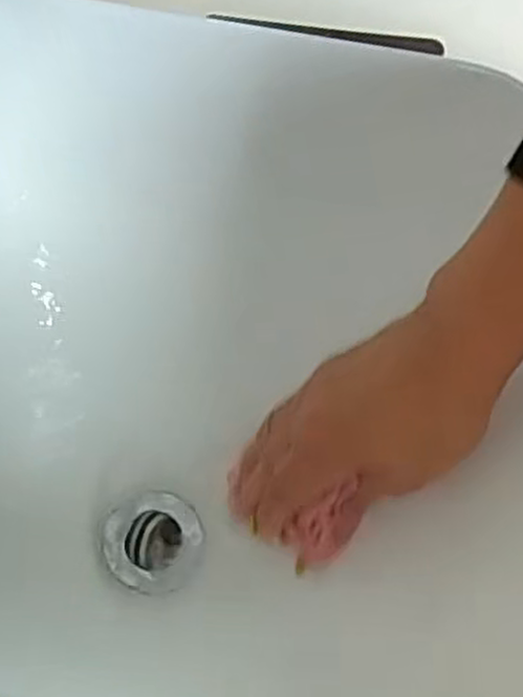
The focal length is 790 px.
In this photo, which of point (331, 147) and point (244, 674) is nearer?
point (244, 674)

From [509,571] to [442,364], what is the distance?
6.12 inches

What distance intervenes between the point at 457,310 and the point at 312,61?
0.700 feet

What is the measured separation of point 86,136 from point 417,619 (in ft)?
1.163

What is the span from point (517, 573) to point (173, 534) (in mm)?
197

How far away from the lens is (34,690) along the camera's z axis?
0.413m

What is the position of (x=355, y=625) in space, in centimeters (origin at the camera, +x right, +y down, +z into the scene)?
(5.3, 15.6, 45.5)

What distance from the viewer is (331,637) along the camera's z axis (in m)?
0.453

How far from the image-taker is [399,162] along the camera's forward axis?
50.1cm

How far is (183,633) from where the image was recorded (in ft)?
1.462

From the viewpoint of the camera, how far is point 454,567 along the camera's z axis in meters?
0.461

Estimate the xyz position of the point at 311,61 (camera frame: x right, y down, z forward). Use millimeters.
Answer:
(31, -178, 491)

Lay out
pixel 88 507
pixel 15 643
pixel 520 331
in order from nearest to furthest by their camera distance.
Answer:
pixel 520 331 → pixel 15 643 → pixel 88 507

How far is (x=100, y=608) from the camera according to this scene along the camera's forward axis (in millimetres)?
442

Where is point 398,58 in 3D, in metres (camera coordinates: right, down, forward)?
(0.085, -0.180, 0.491)

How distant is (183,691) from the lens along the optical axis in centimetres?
43.1

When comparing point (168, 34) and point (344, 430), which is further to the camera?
point (168, 34)

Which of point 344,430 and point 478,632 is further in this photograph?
point 478,632

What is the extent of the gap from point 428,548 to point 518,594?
0.175 ft

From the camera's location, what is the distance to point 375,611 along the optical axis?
0.458 m

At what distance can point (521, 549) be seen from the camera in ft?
1.491

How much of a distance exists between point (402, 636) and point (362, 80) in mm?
329

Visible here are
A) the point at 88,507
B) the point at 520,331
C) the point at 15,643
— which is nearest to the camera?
the point at 520,331
